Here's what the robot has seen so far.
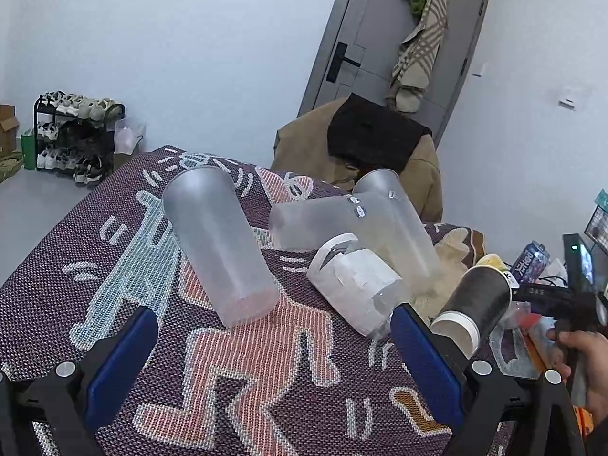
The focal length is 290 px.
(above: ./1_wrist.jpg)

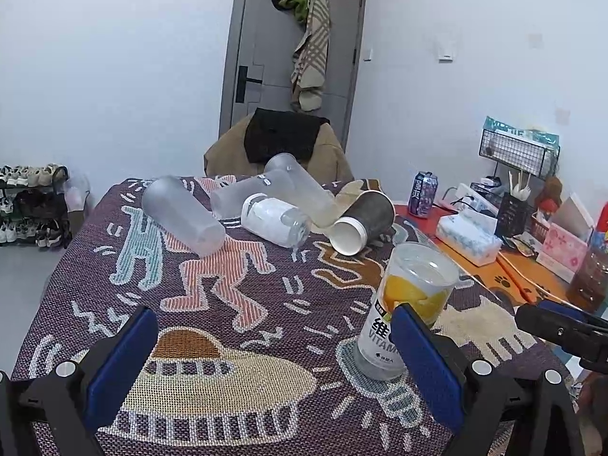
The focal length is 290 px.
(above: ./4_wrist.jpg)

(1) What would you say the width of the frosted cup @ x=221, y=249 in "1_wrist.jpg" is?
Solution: The frosted cup @ x=221, y=249 in "1_wrist.jpg": about 2.7 inches.
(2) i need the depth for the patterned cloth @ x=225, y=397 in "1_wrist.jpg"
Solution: The camera is 7.7 inches from the patterned cloth @ x=225, y=397 in "1_wrist.jpg".
